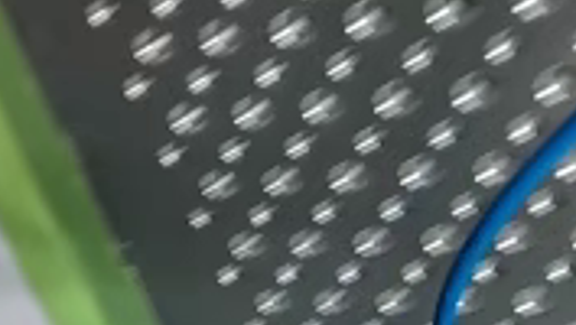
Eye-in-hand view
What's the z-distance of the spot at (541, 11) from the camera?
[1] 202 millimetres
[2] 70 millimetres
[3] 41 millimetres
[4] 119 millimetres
[1] 202 millimetres
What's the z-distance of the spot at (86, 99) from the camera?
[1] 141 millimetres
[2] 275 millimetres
[2] 275 millimetres
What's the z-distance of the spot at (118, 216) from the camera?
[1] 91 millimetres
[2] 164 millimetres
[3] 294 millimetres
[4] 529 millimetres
[3] 294 millimetres
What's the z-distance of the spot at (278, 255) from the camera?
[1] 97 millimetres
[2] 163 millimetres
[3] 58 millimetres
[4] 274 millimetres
[4] 274 millimetres
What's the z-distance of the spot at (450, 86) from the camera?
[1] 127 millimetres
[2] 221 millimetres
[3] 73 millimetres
[2] 221 millimetres
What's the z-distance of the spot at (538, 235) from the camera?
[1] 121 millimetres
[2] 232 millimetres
[2] 232 millimetres
